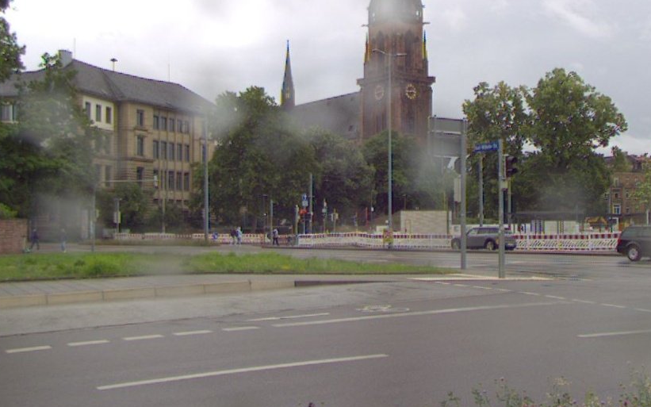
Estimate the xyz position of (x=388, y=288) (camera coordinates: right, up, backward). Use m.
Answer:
(1.17, -1.52, -14.65)

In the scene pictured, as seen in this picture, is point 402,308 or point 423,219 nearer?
point 402,308

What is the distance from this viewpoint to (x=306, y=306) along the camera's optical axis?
12109mm

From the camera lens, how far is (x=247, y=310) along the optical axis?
1203 centimetres

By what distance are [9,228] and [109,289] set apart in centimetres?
3994

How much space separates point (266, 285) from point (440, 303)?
4692 millimetres

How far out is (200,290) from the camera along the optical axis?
50.2ft

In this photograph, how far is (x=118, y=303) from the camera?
14.7 meters

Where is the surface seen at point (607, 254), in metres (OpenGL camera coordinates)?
(15.84, -2.73, -43.91)

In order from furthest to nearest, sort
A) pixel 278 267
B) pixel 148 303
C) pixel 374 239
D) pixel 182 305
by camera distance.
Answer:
pixel 374 239
pixel 278 267
pixel 148 303
pixel 182 305

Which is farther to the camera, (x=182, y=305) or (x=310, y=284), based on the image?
(x=310, y=284)

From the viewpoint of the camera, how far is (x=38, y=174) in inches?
2464

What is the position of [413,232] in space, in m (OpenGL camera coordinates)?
(6.38, -2.05, -56.54)

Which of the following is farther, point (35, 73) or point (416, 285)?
point (35, 73)

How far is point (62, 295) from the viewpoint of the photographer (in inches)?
555

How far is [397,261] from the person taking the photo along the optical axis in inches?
895

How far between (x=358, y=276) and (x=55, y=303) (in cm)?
635

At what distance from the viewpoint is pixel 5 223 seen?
49869 mm

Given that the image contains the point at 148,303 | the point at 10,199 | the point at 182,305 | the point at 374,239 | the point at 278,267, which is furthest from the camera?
the point at 374,239

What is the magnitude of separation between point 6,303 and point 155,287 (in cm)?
267

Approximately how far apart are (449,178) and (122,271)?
46.3 feet

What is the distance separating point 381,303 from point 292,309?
164cm

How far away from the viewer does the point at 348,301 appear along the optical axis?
12759mm
